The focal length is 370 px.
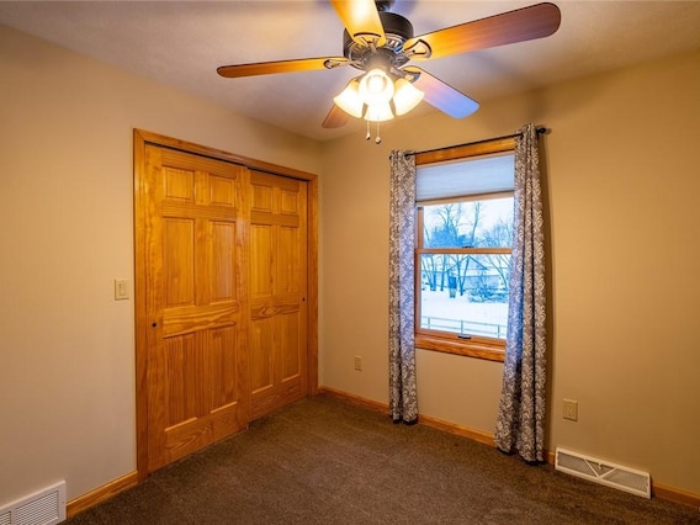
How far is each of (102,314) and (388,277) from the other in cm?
203

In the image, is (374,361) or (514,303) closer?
(514,303)

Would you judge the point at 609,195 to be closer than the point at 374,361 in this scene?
Yes

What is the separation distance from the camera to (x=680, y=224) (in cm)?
201

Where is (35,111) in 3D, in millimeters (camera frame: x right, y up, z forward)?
(-1598, 767, 1882)

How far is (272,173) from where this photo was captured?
319 cm

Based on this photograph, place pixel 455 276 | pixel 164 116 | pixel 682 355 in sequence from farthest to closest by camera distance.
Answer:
1. pixel 455 276
2. pixel 164 116
3. pixel 682 355

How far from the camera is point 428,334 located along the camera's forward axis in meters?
3.05

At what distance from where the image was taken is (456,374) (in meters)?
2.83

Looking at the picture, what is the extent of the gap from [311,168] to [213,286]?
4.84 feet

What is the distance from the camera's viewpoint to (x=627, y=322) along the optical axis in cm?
216

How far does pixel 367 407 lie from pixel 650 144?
280 centimetres

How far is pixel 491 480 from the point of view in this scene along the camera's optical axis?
2.24 m

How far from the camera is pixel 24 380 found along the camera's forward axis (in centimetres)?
185

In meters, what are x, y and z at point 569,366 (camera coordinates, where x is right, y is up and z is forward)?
(1.42, -0.67, 2.34)

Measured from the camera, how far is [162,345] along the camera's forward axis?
242cm

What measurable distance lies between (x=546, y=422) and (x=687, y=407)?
74cm

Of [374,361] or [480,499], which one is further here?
[374,361]

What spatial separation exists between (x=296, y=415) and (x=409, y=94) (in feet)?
8.77

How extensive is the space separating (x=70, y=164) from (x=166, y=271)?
0.80 metres

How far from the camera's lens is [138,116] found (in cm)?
228

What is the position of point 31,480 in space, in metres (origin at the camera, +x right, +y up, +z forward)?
(-1.61, -1.10, 1.87)

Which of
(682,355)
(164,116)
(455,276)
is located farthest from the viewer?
(455,276)
